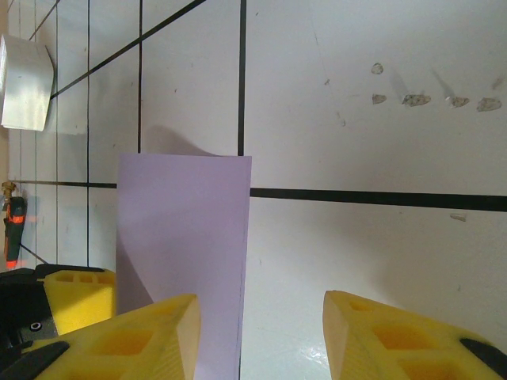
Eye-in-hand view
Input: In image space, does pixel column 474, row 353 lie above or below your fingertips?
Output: Below.
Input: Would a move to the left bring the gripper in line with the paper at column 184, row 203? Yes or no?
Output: Yes.
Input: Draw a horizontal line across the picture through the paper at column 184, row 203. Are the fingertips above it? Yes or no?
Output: No.
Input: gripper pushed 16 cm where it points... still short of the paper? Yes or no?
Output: No.
